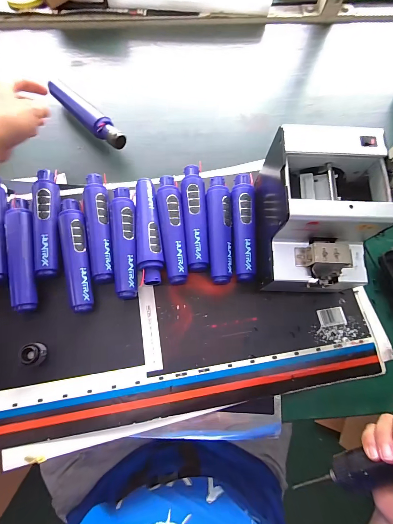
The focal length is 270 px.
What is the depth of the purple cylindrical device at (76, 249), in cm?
40.5
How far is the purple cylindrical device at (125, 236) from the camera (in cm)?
41.3
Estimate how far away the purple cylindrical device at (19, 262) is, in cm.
40.3
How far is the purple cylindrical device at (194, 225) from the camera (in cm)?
42.8
